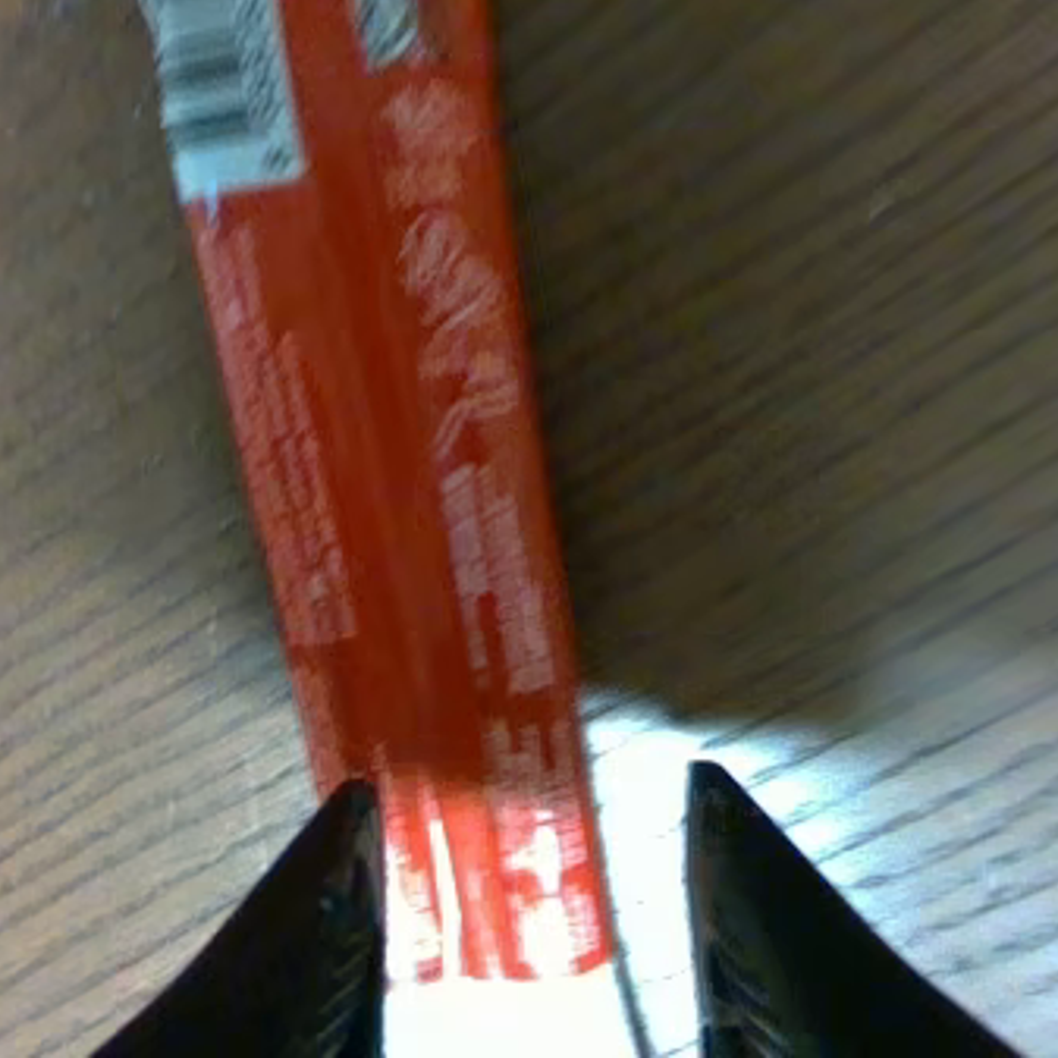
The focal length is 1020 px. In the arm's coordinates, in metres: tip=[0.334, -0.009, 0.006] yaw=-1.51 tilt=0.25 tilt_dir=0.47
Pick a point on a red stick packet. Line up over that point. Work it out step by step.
Red stick packet: at (318, 23)
Spot straight below the gripper: (515, 819)
Error right in the picture ≈ -0.017 m
Error up in the picture ≈ 0.074 m
Picture right, in the arm's axes = (cos(yaw), sin(yaw)) = (cos(-1.51), sin(-1.51)) = (0.061, -0.998)
Picture up, in the arm's axes = (-sin(yaw), cos(yaw)) = (0.998, 0.061)
Move = error right * picture right + error up * picture up = -0.017 * (0.061, -0.998) + 0.074 * (0.998, 0.061) = (0.073, 0.021) m
Target = tip + move = (0.334, -0.009) + (0.073, 0.021) = (0.407, 0.012) m
Distance to move = sqrt(0.073^2 + 0.021^2) = 0.076 m
Already lined up (within 0.02 m)? 0.076 >= 0.02, so no
